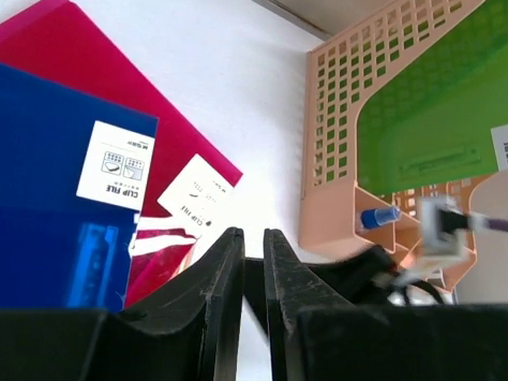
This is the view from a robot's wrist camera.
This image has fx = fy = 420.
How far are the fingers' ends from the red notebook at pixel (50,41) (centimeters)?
31.8 centimeters
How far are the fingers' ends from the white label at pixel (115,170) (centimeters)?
24.1 centimeters
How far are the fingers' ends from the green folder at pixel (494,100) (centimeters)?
44.1 centimeters
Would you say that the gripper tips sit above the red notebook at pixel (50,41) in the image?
no
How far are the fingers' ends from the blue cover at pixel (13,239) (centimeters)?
23.6 centimeters
